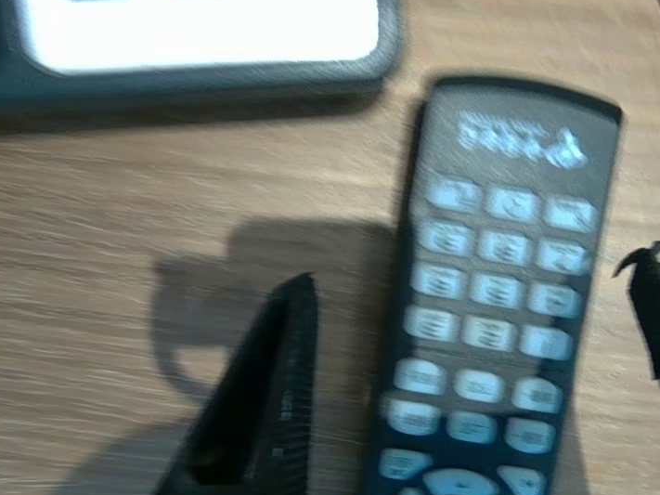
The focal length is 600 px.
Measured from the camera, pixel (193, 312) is 16.3 centimeters away.
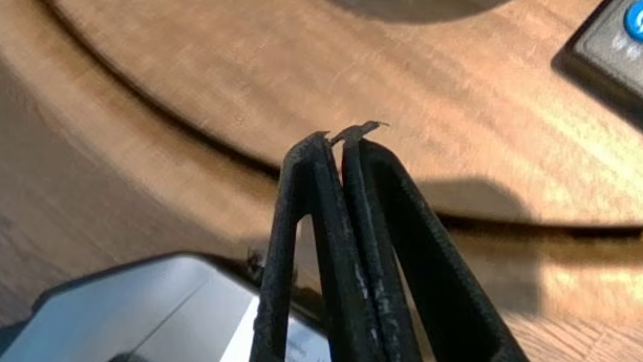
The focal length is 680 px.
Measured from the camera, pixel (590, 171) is 15.8 centimeters away.
